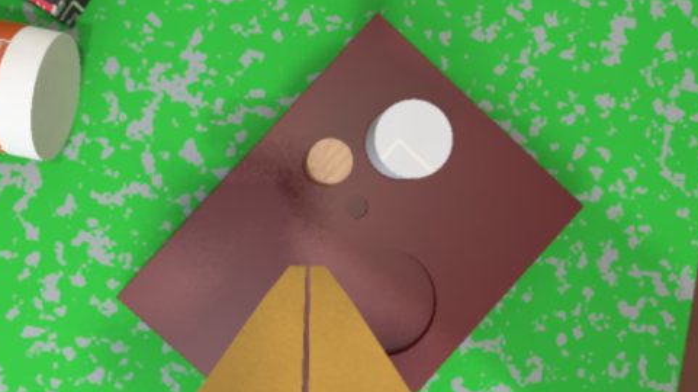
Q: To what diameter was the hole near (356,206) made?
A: 11 mm.
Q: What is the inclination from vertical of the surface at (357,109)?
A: 90°.
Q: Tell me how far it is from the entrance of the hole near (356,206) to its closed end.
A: 3 mm.
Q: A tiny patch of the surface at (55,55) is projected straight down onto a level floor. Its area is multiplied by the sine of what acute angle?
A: 0°.
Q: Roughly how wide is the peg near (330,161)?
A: 20 mm.
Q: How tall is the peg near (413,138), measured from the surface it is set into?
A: 29 mm.
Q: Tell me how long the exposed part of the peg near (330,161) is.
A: 29 mm.
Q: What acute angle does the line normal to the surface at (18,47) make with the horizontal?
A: 56°.
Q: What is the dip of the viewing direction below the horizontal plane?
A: 84°.
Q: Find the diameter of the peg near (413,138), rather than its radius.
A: 34 mm.
